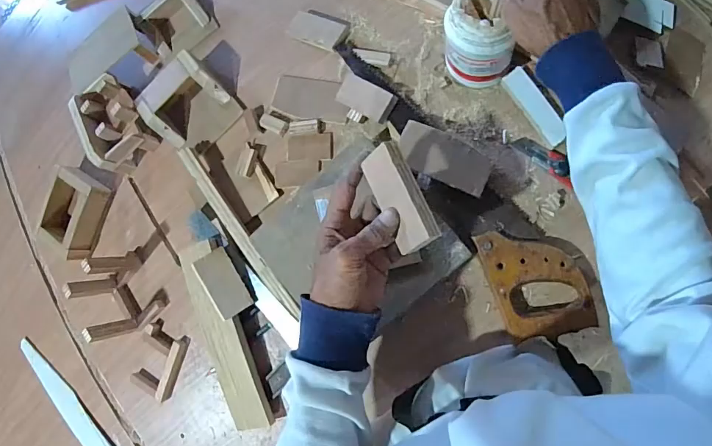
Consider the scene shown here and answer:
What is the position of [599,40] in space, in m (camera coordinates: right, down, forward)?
(0.196, -0.162, 0.316)

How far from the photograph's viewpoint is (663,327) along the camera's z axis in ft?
0.863

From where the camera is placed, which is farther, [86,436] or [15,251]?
[15,251]

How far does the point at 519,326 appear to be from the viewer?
469mm

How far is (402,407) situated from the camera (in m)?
0.406

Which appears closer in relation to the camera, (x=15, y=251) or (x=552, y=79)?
(x=552, y=79)

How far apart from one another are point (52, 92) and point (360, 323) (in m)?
0.754

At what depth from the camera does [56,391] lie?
636 millimetres

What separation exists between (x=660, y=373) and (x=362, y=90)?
1.432 feet

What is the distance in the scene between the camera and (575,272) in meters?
0.471

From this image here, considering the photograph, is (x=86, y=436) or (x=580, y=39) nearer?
(x=580, y=39)

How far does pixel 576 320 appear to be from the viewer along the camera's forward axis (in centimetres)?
45.8

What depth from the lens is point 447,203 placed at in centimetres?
51.1

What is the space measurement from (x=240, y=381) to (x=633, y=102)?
1.724 feet

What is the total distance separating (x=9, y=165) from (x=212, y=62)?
0.526 metres

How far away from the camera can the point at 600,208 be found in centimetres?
32.9

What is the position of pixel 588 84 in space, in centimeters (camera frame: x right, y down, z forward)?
(17.8, -11.7, 31.2)

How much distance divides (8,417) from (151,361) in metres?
0.450

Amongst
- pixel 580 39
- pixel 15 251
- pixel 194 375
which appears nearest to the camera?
pixel 580 39

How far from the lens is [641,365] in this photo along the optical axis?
0.288 metres

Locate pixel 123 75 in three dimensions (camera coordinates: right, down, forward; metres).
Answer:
(-0.363, -0.249, 0.626)

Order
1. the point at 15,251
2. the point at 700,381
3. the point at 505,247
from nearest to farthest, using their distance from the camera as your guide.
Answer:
the point at 700,381 < the point at 505,247 < the point at 15,251

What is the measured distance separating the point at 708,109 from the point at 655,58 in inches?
4.04
